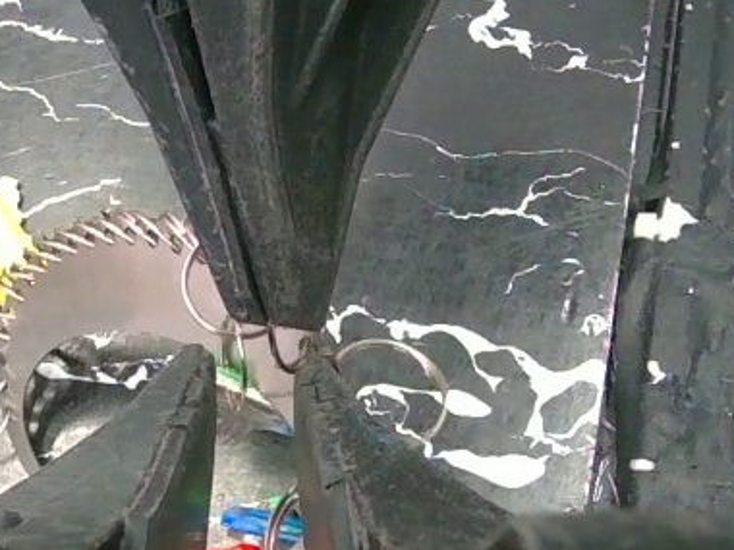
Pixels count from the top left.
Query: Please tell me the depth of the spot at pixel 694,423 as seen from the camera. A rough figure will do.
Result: approx. 23 centimetres
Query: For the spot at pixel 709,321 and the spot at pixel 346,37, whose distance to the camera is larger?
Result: the spot at pixel 709,321
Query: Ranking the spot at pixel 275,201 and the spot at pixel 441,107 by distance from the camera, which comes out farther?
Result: the spot at pixel 441,107
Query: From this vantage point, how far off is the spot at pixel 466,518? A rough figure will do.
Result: approx. 8 centimetres
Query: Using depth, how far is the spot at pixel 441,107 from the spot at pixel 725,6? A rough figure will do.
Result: approx. 10 centimetres
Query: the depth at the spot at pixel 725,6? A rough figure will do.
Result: approx. 28 centimetres
